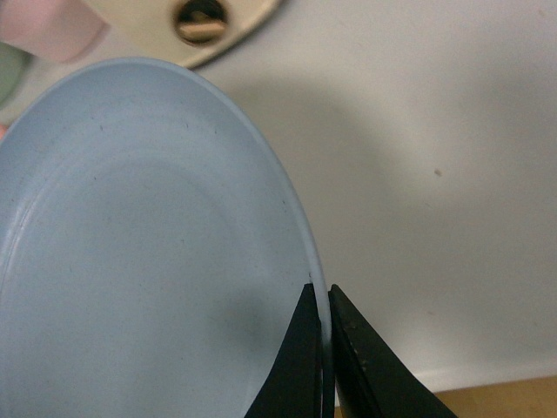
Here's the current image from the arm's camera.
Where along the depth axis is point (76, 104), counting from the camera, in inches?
approximately 6.5 in
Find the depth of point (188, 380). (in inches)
approximately 5.1 in
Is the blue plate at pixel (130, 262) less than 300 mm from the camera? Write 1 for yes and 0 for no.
1
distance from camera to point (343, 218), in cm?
approximately 19.8 cm
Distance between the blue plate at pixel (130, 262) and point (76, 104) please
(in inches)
approximately 3.2 in
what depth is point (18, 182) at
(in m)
approximately 0.186 m
